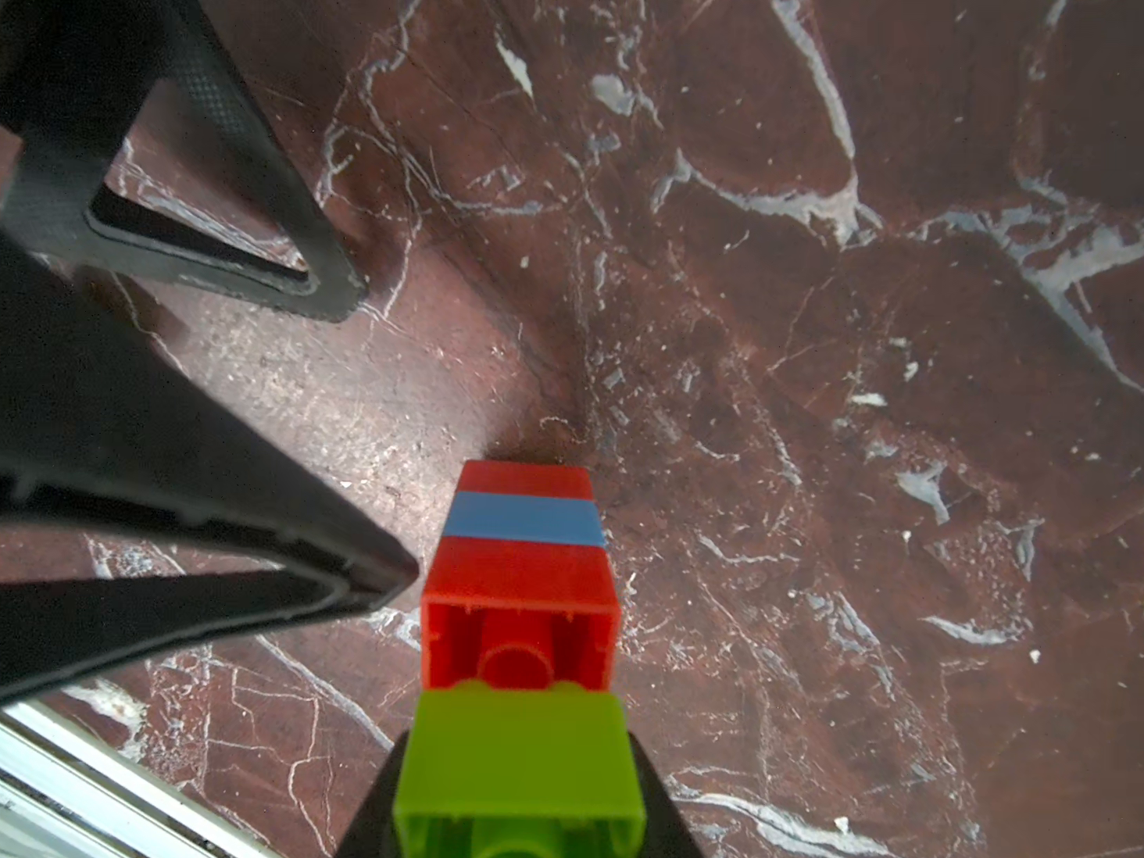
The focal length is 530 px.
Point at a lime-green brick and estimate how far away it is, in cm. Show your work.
Pixel: (518, 795)
Endpoints: (394, 807), (643, 807)
Size in pixels = 643 − 394 = 249 px
True size ≈ 3.2 cm
Distance from the camera = focal length × true size / size in pixels = 530 × 3.2 / 249 = 6.8 cm
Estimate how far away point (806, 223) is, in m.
0.155
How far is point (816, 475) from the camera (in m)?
0.180
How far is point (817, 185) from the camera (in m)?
0.152
